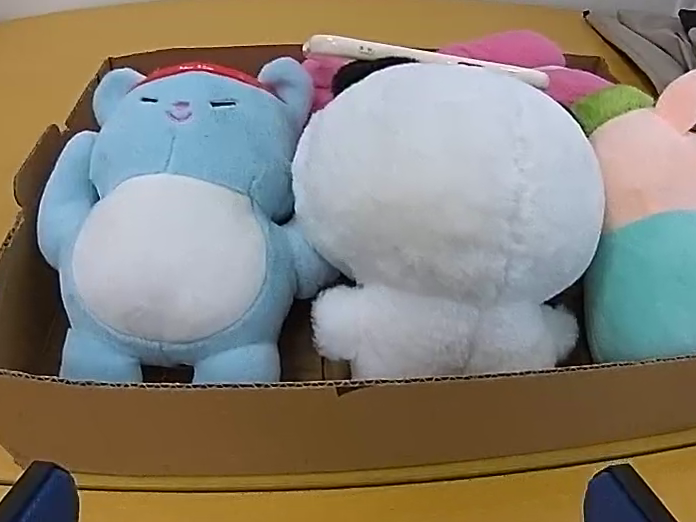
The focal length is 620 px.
(1) If they were matching objects, which would take up more pixels in this wrist-camera shot, the pink plush @ x=509, y=47 or the white round plush @ x=437, y=178?
Solution: the white round plush
(2) Measuring each object's horizontal distance from the right edge of the image, which is closer, the white round plush @ x=437, y=178 or the blue bear?
Solution: the white round plush
(3) Counting items across the picture from one side, which side, left or right, should you count from for the pink plush @ x=509, y=47 to be counted before the blue bear?
Solution: right
(4) If only the right half of the picture were kept, would the pink plush @ x=509, y=47 be cropped out?
Solution: no
